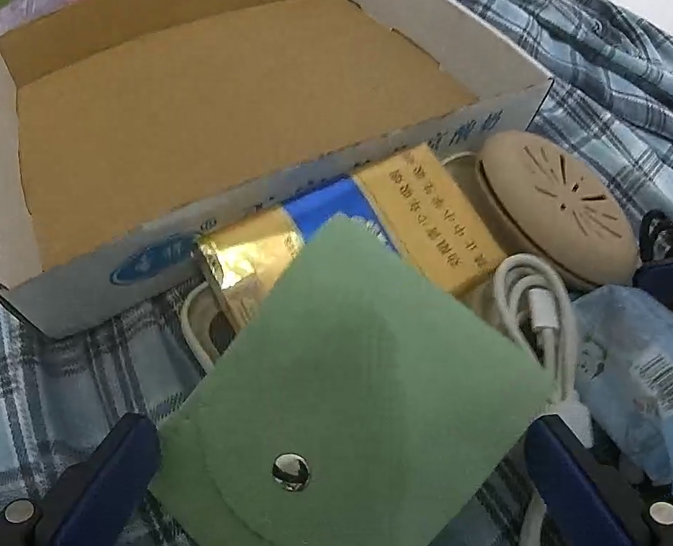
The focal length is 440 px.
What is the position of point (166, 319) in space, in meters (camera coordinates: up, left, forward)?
(-0.015, 0.056, 0.138)

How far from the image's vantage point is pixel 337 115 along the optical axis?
0.660 ft

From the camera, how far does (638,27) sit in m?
0.322

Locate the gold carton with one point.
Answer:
(437,222)

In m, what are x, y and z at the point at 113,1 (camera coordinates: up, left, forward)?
(0.158, 0.129, 0.196)

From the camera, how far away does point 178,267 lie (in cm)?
13.5

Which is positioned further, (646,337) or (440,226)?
(440,226)

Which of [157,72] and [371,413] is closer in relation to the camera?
[371,413]

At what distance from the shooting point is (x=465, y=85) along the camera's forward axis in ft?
0.753

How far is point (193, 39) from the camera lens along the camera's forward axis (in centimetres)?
22.6

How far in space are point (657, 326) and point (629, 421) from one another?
0.031 metres

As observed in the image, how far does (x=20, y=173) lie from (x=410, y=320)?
18.0 centimetres

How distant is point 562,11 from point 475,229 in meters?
0.255

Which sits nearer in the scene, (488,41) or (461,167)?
(461,167)

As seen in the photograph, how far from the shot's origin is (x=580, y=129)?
23.0 cm

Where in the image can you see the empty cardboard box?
(228, 114)

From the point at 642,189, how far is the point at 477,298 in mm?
152

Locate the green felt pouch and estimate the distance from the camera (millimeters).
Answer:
[343, 388], 108 millimeters

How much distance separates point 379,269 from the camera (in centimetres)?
11.9

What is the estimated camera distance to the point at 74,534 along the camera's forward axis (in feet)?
0.200
